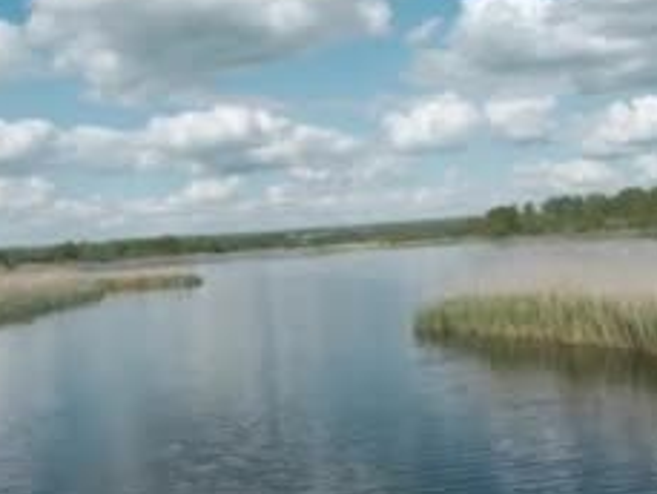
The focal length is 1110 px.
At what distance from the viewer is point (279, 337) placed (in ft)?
101

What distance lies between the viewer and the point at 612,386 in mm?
19346

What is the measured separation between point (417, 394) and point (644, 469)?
23.3 ft

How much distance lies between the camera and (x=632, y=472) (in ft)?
41.2

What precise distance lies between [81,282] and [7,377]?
38.9 metres

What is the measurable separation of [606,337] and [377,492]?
13887mm

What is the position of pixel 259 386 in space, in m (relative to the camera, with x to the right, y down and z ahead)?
(-1.35, 2.72, 21.59)

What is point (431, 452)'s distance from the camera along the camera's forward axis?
14442 mm

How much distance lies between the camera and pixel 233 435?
16511mm

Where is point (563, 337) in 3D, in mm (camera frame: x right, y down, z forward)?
(5521, 2134, 26161)

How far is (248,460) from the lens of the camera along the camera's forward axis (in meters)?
14.5

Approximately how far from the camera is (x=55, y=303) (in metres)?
52.2

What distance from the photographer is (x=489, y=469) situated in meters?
13.2

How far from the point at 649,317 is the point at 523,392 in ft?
19.0

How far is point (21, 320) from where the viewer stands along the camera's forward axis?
4475 cm

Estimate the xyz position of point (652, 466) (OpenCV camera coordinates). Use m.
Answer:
(3.72, 2.53, 12.79)
